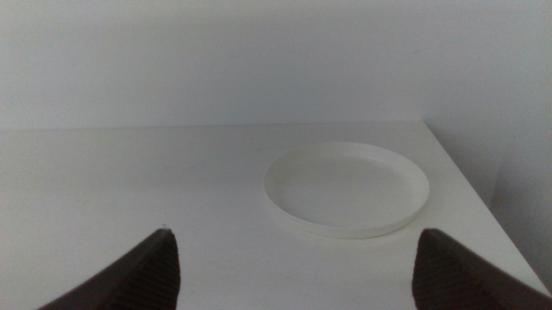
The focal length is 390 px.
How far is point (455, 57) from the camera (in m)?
0.590
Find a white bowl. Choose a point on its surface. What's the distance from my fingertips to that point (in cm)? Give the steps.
Where the fingertips would meet: at (297, 257), depth: about 11.9 cm
White bowl: at (347, 188), depth: about 46.4 cm
Forward = object depth - fingertip depth = 46.4 - 11.9 = 34.5 cm
Right of the fingertips: about 7.8 cm
Down from the fingertips: about 0.9 cm
Straight-line distance = sqrt(forward^2 + right^2 + down^2) = sqrt(34.5^2 + 7.8^2 + 0.9^2) = 35.4 cm
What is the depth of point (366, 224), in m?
0.406
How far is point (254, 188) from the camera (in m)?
0.477
